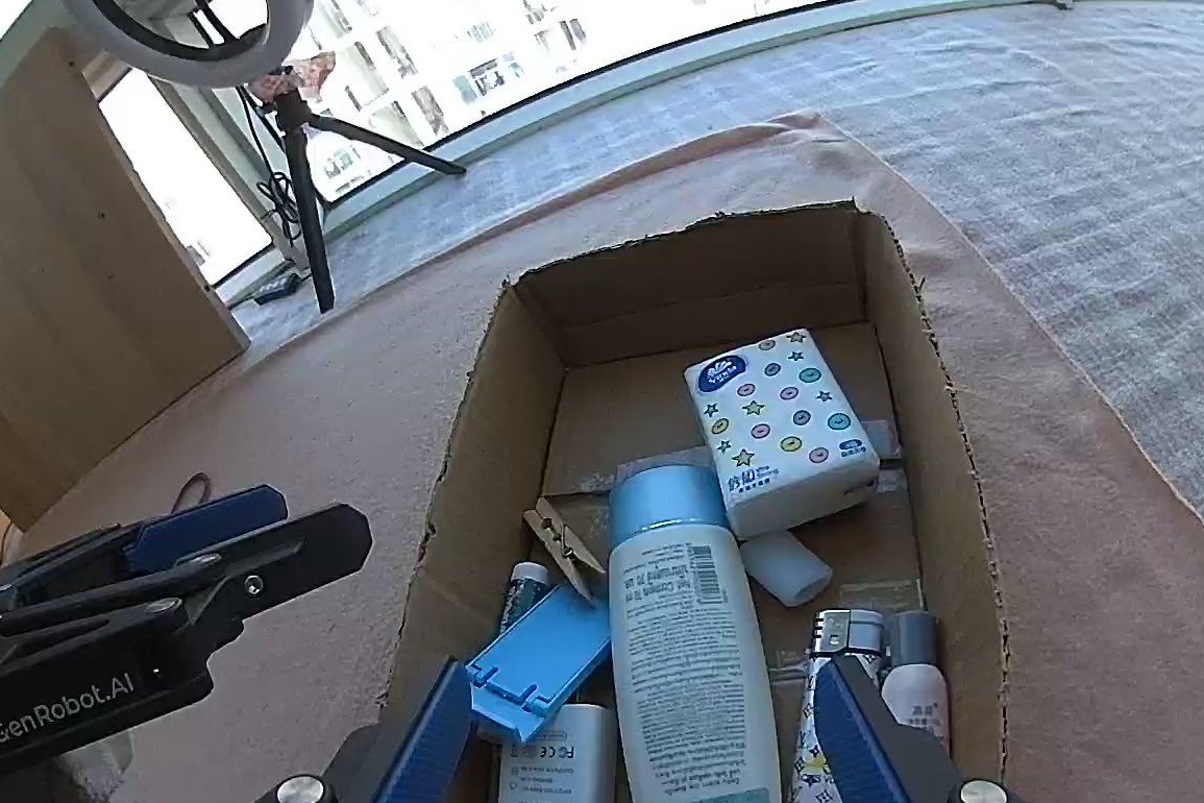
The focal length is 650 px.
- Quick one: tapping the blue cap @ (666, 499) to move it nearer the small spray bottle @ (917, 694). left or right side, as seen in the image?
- left
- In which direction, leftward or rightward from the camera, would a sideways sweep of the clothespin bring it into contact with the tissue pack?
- rightward
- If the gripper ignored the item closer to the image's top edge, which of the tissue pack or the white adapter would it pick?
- the white adapter
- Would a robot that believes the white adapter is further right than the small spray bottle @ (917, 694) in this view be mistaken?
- yes
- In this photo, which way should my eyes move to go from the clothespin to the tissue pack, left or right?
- right
